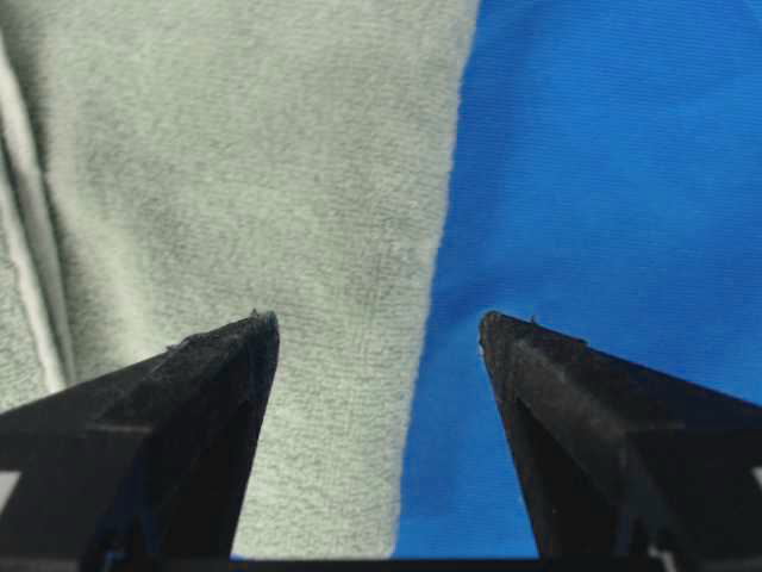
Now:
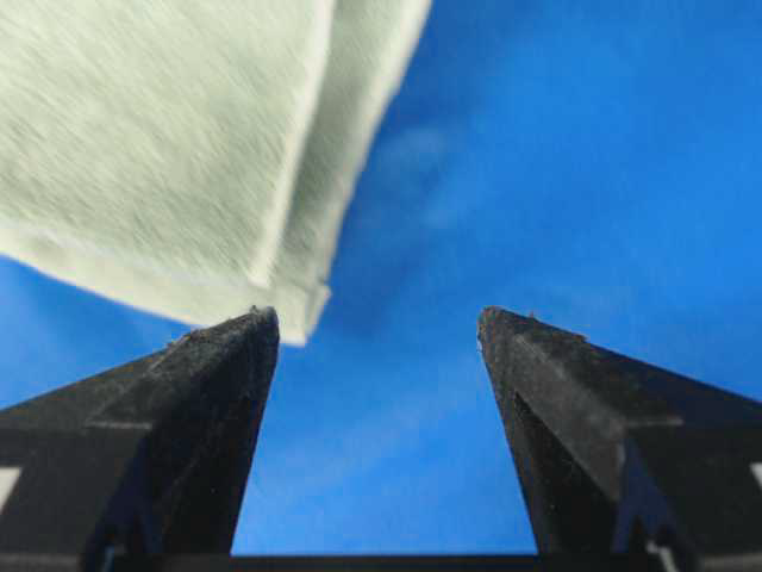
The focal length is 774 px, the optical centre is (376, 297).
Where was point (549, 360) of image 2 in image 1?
on the gripper
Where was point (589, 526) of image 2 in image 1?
on the gripper
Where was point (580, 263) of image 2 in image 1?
hidden
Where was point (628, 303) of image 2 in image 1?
hidden
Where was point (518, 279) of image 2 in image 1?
hidden
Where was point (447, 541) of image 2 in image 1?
out of view
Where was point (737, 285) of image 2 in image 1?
out of view
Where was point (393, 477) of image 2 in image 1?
out of view
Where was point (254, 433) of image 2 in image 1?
on the gripper
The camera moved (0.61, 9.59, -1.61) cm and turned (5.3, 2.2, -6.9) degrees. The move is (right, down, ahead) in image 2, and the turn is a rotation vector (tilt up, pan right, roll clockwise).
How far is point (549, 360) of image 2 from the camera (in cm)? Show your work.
In image 1: it moves with the camera, so can't triangulate
Depth by eye ~ 11.7 cm
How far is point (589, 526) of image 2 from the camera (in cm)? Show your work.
In image 1: it moves with the camera, so can't triangulate
Depth by eye ~ 11.4 cm
